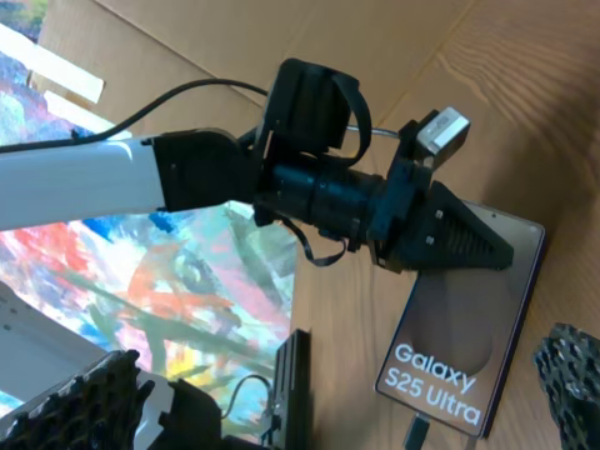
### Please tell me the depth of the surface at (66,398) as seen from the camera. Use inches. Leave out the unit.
2.8

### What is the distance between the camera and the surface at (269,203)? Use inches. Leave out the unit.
13.0

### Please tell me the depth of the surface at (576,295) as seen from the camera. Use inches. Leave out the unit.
9.9

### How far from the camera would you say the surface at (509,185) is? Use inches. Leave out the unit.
14.2

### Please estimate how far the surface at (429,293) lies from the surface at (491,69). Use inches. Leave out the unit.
13.5

